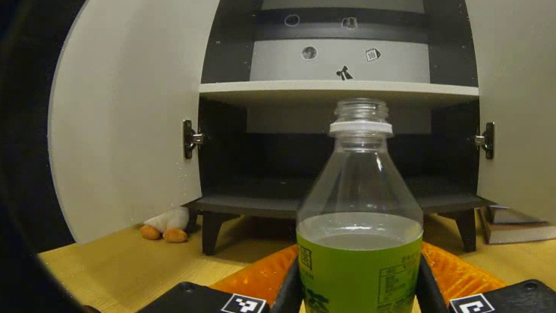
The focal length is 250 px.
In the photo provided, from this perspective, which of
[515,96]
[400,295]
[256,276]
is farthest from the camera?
[515,96]

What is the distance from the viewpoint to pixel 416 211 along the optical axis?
90 mm

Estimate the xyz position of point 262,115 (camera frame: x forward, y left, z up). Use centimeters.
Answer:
(59.0, 4.0, 11.0)

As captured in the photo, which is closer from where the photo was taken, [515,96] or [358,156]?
[358,156]

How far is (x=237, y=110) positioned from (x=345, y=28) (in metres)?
0.355

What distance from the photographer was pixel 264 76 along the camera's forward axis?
0.604 metres

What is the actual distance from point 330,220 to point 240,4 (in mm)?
546

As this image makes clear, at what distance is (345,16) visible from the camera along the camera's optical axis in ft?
1.734

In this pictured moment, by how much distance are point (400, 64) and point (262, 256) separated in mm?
588

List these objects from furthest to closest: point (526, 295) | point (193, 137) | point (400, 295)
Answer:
1. point (193, 137)
2. point (400, 295)
3. point (526, 295)

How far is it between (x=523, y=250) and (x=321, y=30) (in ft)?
2.453

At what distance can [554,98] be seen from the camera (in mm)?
119

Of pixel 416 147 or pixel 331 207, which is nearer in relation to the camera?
pixel 331 207

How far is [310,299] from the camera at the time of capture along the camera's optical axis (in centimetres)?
10.0

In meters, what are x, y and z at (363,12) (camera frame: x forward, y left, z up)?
(0.515, -0.192, 0.430)

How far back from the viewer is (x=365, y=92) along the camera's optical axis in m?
0.327

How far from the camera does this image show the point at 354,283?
8.3cm

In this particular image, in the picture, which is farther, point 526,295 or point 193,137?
point 193,137

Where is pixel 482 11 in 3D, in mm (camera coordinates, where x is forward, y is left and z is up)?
(212, -287, 258)

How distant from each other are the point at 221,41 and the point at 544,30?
50.7 cm

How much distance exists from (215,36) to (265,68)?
0.233 meters

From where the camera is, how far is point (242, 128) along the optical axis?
571 mm

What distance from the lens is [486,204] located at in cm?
26.9
